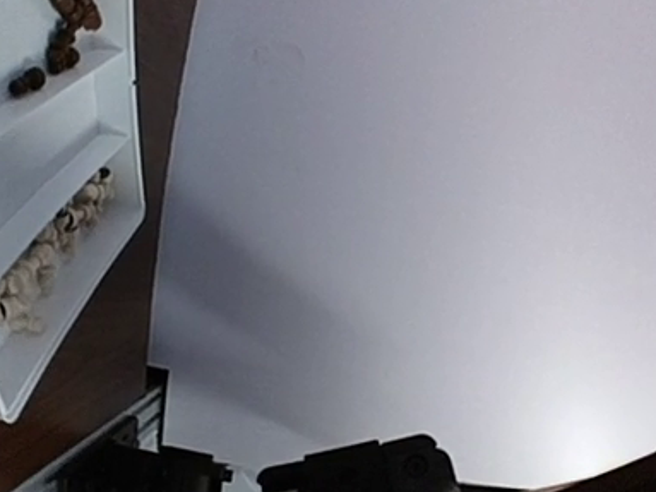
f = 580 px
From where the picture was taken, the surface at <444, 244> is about 30 in away.
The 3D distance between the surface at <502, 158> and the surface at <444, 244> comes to 6 in.
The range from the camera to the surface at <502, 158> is 30 in.
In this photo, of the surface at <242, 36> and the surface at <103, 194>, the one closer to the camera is the surface at <103, 194>.
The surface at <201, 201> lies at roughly 31 in from the camera.
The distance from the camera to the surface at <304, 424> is 30 in.
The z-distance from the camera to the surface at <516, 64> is 30 in.
